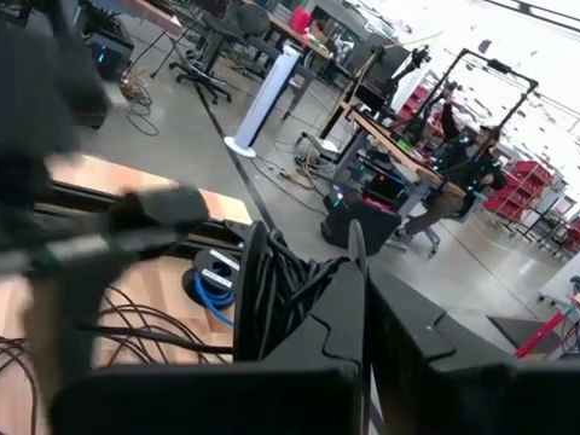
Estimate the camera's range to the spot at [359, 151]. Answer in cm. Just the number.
365.2
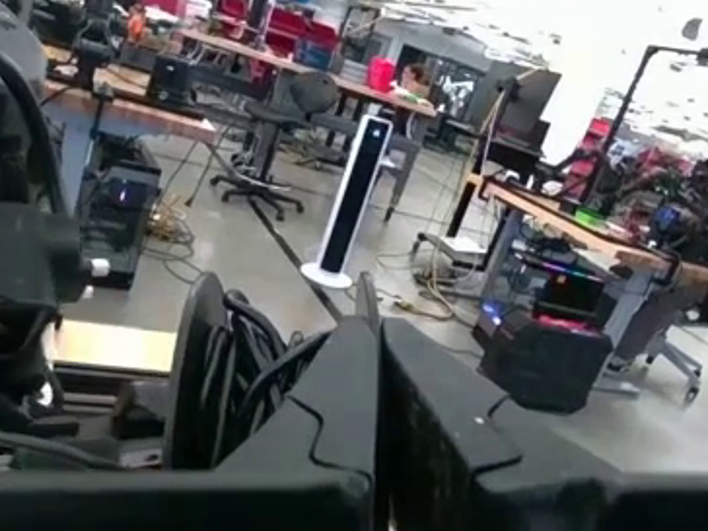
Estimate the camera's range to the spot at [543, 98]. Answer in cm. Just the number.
381.1
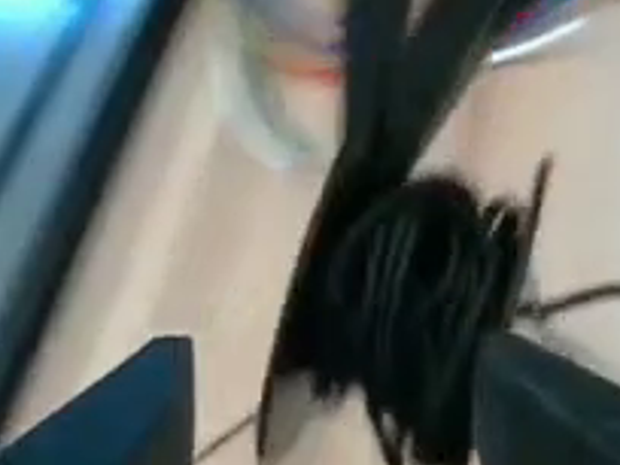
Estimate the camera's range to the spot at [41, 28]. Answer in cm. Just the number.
235.1
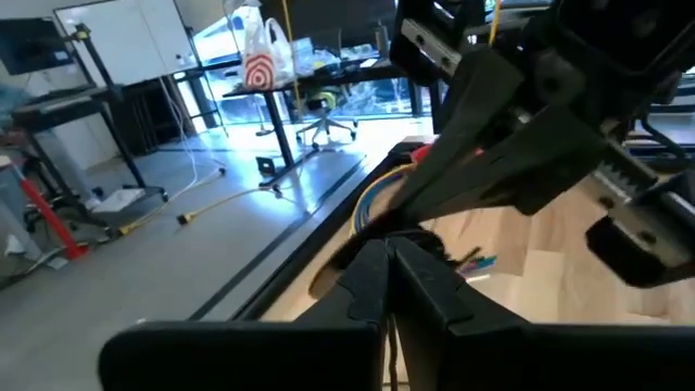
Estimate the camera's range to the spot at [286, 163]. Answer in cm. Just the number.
315.4
